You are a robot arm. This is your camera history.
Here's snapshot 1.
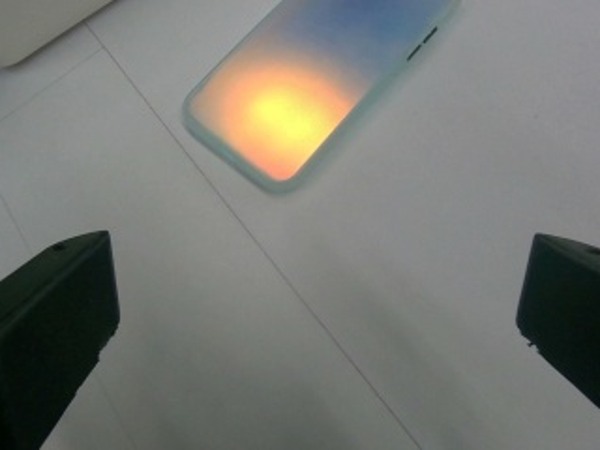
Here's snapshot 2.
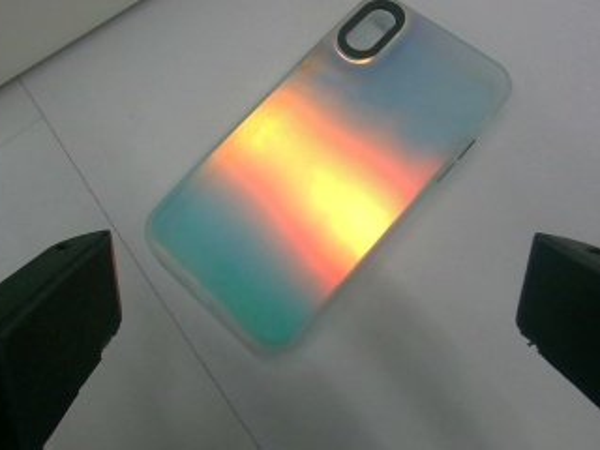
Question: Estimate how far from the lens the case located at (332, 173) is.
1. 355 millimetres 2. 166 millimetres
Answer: 2.

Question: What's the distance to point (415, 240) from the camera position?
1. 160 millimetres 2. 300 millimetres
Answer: 1.

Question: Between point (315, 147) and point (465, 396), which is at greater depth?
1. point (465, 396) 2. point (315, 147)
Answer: 2.

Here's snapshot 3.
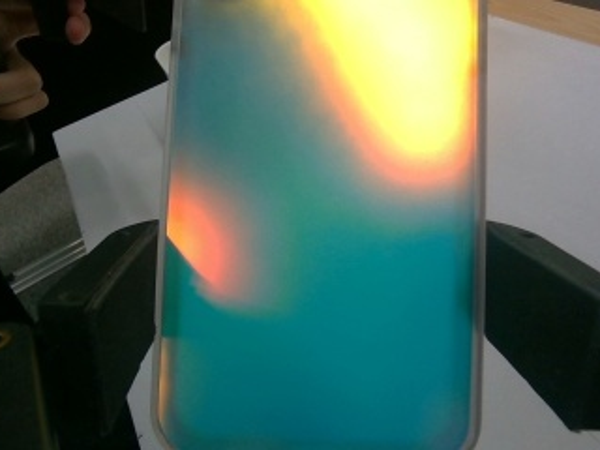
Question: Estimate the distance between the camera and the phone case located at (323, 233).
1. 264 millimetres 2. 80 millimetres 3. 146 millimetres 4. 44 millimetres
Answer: 2.

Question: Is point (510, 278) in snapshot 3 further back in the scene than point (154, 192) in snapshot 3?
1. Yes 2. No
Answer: 2.

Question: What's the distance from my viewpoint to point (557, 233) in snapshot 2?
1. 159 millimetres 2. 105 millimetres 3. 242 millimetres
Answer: 1.

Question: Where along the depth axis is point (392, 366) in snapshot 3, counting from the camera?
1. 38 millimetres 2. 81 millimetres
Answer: 2.

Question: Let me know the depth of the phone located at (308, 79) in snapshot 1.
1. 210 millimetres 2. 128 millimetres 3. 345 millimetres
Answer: 1.

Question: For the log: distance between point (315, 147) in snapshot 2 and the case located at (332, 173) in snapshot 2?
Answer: 13 millimetres.

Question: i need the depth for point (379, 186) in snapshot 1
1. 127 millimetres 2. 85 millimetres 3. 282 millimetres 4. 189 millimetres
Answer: 4.

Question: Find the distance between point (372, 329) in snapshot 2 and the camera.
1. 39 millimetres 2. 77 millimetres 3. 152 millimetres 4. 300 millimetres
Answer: 3.

